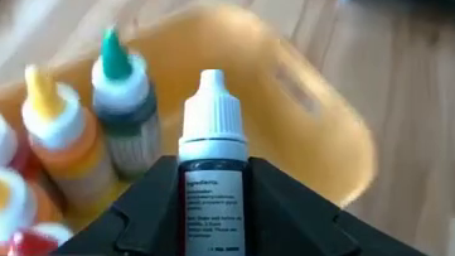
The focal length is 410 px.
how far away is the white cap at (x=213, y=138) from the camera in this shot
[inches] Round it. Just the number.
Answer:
4
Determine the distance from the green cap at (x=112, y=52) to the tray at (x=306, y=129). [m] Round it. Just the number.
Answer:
0.12
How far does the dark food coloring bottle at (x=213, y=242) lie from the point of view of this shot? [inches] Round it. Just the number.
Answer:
4
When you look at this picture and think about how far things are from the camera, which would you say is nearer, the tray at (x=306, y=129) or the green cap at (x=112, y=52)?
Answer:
green cap
